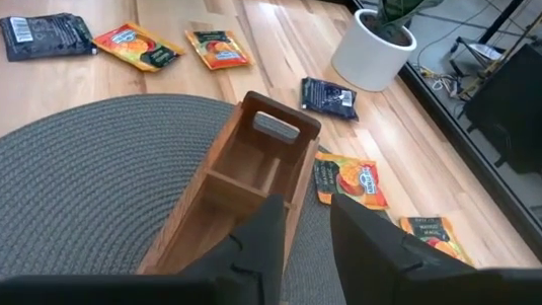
estimated depth of pixel (449, 22) (m) ... 3.298
farther-by pixel (104, 87) vs pixel (217, 220) (m) ... 0.062
camera-to-pixel (251, 110) distance (m) ... 0.284
pixel (507, 41) rearward offset from pixel (362, 30) (m) ... 2.779
sensor-to-pixel (267, 167) distance (m) ... 0.304
point-to-point distance pixel (217, 220)–pixel (104, 87) (m) ... 0.175
